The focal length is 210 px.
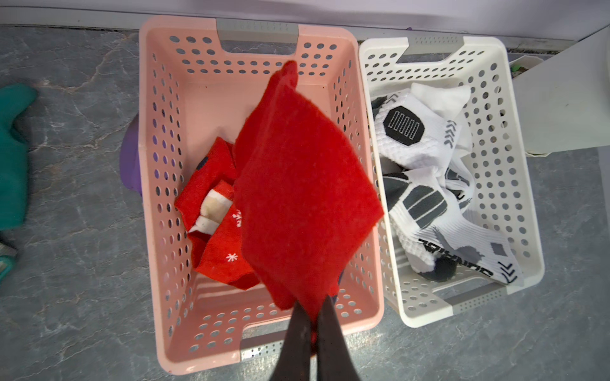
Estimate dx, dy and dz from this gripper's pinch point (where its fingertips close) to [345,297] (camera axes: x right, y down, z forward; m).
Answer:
(0.046, 0.073, 0.164)

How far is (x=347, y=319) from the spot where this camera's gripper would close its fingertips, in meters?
0.151

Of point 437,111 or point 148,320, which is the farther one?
point 437,111

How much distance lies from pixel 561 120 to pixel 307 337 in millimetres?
433

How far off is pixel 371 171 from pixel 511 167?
8.27 inches

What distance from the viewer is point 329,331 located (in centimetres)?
7.2

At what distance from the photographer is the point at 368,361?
0.985ft

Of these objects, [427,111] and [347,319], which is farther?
[427,111]

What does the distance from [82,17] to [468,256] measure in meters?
0.547

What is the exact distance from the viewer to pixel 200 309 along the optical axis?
0.250 m

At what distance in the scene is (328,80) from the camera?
297 millimetres

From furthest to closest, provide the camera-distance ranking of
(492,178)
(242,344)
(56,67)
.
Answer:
(492,178) → (56,67) → (242,344)

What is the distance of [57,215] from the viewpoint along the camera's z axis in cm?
23.8

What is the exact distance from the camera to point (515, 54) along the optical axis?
0.400m

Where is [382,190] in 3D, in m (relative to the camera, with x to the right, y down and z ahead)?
(0.080, 0.002, 0.227)

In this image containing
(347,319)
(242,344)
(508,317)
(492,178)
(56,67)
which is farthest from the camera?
(508,317)

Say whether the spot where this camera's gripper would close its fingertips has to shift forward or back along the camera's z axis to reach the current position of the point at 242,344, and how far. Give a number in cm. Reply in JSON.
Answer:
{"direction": "forward", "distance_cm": 10.1}

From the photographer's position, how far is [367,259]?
23.7 cm

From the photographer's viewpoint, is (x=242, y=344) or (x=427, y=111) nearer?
(x=242, y=344)

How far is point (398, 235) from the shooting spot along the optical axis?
0.297m

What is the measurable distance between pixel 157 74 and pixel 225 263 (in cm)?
18.8

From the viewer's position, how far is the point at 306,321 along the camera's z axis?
0.079 metres

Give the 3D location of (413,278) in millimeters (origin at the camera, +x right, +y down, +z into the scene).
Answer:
(151, 121, 304)

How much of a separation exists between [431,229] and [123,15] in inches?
18.49

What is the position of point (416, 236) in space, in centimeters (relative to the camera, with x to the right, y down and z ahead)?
(14.0, 5.8, 27.3)

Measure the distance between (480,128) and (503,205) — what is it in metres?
0.108

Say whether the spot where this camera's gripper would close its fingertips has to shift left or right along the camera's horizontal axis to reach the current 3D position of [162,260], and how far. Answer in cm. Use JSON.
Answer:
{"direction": "left", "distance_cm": 13.0}
